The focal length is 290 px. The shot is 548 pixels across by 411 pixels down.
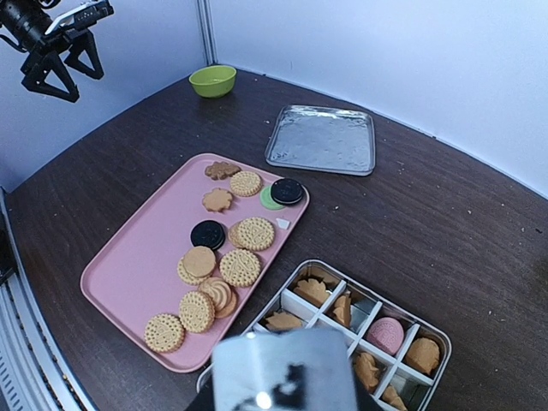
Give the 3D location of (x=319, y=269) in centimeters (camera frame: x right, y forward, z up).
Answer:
(4.5, 30.3, -7.0)

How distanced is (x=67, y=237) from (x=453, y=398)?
1.924 feet

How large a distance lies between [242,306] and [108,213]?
0.282m

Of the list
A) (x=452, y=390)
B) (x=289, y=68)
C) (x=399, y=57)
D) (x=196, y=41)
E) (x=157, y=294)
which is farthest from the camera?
(x=196, y=41)

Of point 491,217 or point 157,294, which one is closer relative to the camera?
point 157,294

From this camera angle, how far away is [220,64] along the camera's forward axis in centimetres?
84.4

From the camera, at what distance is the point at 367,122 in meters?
0.554

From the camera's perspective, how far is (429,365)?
22.9cm

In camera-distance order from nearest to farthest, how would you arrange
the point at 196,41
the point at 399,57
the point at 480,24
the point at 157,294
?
the point at 157,294 → the point at 480,24 → the point at 399,57 → the point at 196,41

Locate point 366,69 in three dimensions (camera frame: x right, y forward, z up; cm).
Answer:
(19.3, 56.6, 29.0)

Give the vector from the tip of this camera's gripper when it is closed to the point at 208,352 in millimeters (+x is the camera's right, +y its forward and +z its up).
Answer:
(-77, 187, -106)

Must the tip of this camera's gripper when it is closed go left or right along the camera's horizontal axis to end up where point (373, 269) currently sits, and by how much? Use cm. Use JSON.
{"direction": "right", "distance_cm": 11.9}

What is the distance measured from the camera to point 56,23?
251 millimetres

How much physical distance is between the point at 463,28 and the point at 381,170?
314 mm

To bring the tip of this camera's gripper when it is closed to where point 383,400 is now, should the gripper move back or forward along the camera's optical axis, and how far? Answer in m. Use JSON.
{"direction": "back", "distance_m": 0.032}

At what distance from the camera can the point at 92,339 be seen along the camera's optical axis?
0.935ft

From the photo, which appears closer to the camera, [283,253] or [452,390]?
[452,390]

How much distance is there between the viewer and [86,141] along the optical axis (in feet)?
1.868

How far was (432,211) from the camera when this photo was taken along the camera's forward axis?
1.322 ft

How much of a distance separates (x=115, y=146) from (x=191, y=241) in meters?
0.337

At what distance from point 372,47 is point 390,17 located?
0.260ft

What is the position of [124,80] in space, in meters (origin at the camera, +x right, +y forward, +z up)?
(-0.409, 0.652, 0.326)

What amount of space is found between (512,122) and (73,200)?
2.760ft

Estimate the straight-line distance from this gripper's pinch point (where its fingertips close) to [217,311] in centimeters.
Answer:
22.9

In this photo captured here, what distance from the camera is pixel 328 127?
0.547 m

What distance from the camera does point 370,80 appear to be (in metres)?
0.577
